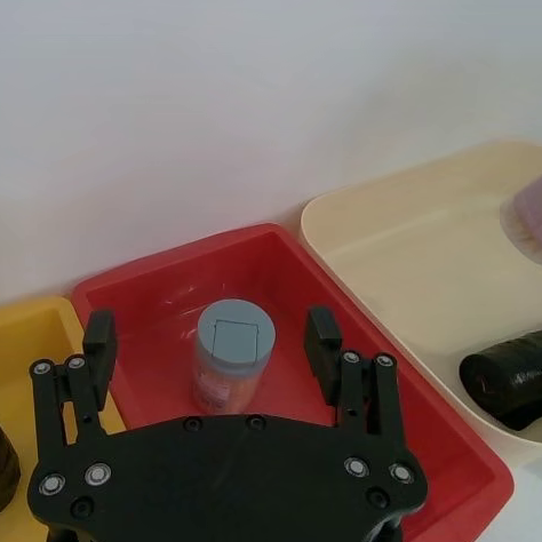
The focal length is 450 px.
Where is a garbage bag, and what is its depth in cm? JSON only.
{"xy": [520, 375], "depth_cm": 33.4}
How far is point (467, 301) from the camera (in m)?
0.434
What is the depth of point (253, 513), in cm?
9.2
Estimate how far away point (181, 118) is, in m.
0.278
